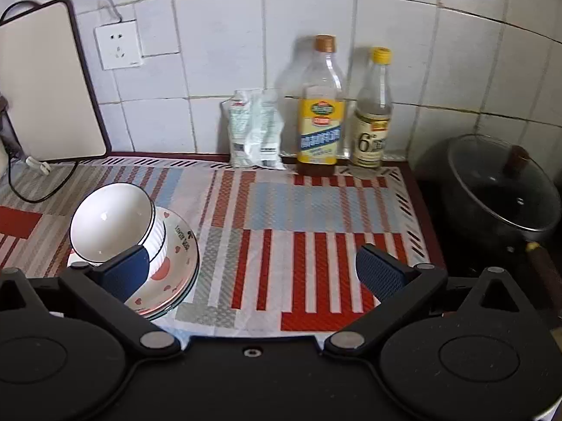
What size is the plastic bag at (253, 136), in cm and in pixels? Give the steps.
True span ≈ 13.9 cm
Opposite edges: (252, 90), (254, 165)
Span in the image = √((254 - 252)² + (165 - 90)²) = 75 px
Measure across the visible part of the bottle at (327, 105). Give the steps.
True span ≈ 7.3 cm
Opposite edges: (299, 104), (344, 106)
Span in the image = √((344 - 299)² + (106 - 104)²) = 45 px
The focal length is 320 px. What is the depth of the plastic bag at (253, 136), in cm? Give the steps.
Depth = focal length × true span / span in the image = 320 × 13.9 / 75 = 59.3 cm
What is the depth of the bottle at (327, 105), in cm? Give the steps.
Depth = focal length × true span / span in the image = 320 × 7.3 / 45 = 51.9 cm
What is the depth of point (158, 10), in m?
0.476
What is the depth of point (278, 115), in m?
0.576
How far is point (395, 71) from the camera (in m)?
0.503
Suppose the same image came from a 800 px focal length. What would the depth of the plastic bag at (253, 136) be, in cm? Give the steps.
Depth = focal length × true span / span in the image = 800 × 13.9 / 75 = 148.3 cm
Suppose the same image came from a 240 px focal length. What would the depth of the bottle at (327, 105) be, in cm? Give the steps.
Depth = focal length × true span / span in the image = 240 × 7.3 / 45 = 38.9 cm
